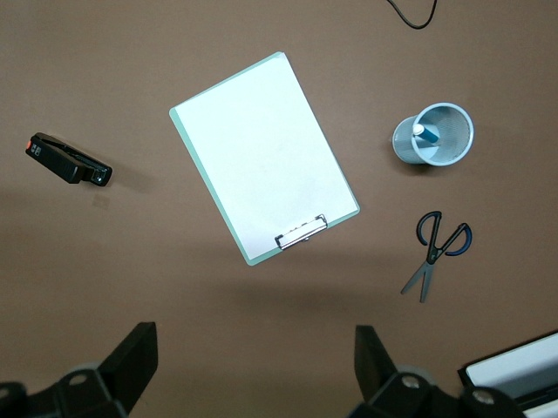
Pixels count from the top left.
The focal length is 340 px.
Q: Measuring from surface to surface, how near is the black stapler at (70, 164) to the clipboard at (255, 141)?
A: 13.3 centimetres
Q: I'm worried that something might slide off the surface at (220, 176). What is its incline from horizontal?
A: 1 deg
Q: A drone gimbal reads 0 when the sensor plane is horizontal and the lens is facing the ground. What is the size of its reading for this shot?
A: 5 deg
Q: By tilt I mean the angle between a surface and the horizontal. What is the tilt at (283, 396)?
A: 0 deg
